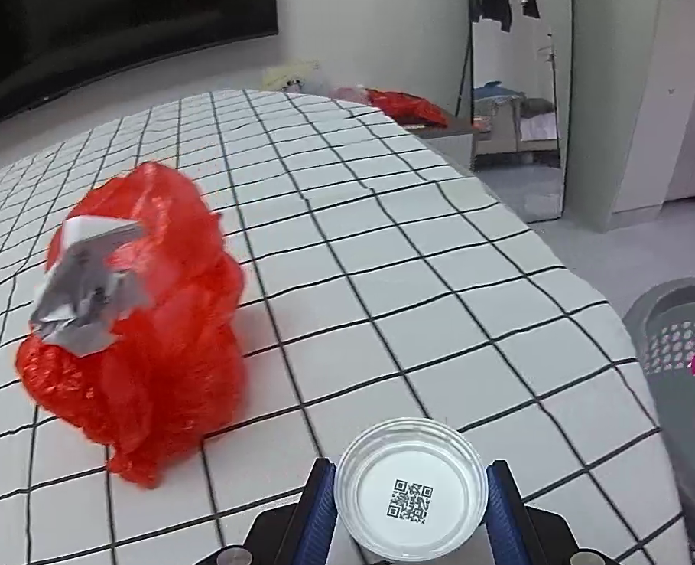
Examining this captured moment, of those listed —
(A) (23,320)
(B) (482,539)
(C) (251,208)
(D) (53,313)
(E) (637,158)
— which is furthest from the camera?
(E) (637,158)

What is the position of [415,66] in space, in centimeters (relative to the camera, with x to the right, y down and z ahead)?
(20.8, -74.5, 148.0)

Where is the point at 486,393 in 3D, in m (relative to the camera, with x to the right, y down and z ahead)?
(0.060, 0.048, 0.194)

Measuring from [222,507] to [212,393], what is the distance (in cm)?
4.5

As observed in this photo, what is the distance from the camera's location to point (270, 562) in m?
0.074

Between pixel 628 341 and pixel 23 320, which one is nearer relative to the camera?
pixel 628 341

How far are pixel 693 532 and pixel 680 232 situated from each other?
198.0 cm

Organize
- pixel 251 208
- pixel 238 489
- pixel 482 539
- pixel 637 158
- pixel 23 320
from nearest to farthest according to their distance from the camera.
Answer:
pixel 482 539, pixel 238 489, pixel 23 320, pixel 251 208, pixel 637 158

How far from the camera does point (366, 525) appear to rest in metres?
0.110

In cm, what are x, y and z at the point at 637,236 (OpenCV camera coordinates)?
(114.0, -22.0, 161.6)

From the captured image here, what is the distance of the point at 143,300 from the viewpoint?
140 millimetres

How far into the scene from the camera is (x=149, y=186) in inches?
6.32

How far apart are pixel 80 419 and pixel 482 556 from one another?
14.7 cm

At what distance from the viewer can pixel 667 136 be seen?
1426 millimetres

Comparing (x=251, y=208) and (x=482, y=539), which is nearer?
(x=482, y=539)

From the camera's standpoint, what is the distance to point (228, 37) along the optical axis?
121.5 cm

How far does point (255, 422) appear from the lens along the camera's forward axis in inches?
7.59

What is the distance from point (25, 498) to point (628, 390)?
290mm

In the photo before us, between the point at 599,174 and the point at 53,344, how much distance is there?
182.9 centimetres

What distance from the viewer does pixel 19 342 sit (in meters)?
0.250

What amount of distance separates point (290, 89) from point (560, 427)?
1.398 m

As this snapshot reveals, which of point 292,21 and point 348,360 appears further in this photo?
point 292,21

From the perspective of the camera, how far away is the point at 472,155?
1.501 metres
